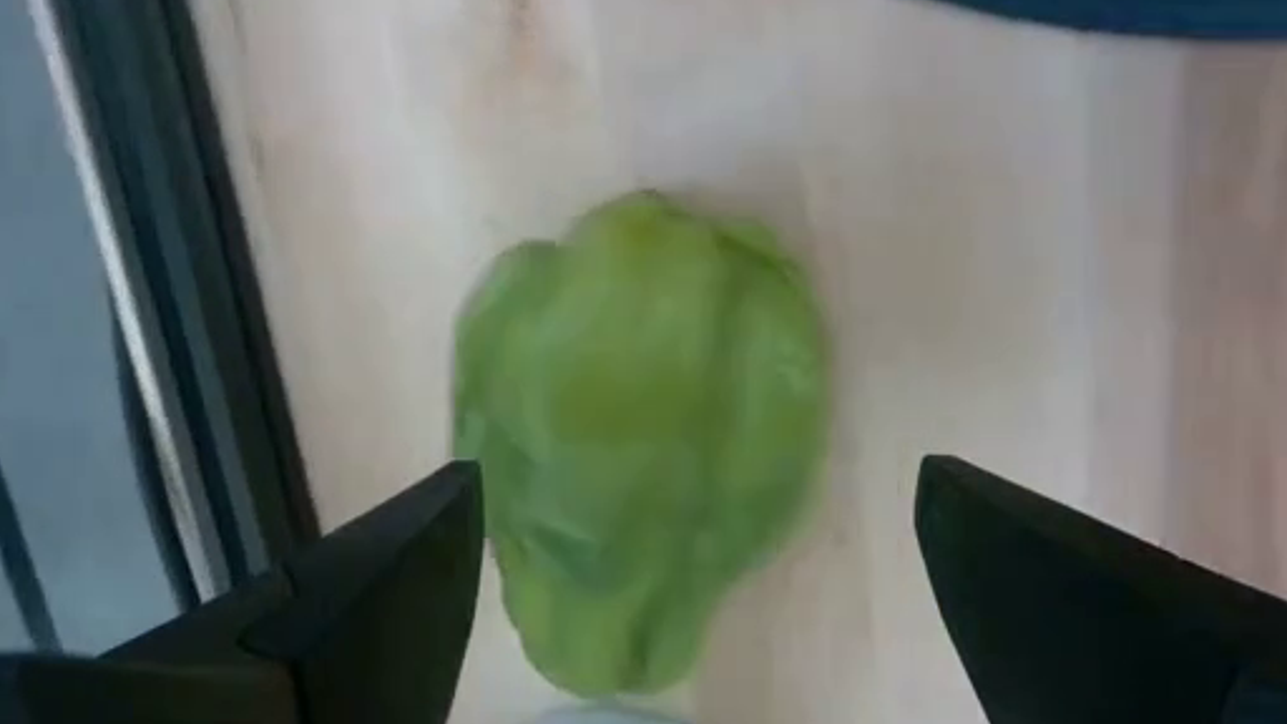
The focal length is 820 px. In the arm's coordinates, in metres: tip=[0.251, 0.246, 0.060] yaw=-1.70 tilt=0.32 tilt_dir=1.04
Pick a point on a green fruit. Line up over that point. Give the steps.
Green fruit: pixel (642, 438)
Going straight down, the gripper lands at: (724, 452)
Error right in the picture ≈ -0.012 m
Error up in the picture ≈ 0.004 m
Picture right, in the arm's axes = (cos(yaw), sin(yaw)) = (cos(-1.70), sin(-1.70)) = (-0.129, -0.992)
Picture up, in the arm's axes = (-sin(yaw), cos(yaw)) = (0.992, -0.129)
Move = error right × picture right + error up × picture up = -0.012 × (-0.129, -0.992) + 0.004 × (0.992, -0.129) = (0.006, 0.011) m
Goal = tip + move = (0.251, 0.246) + (0.006, 0.011) = (0.257, 0.257) m
Length of the move = √(0.006² + 0.011²) = 0.013 m
Lined up before moving (within 0.02 m)? 0.013 < 0.02, so yes
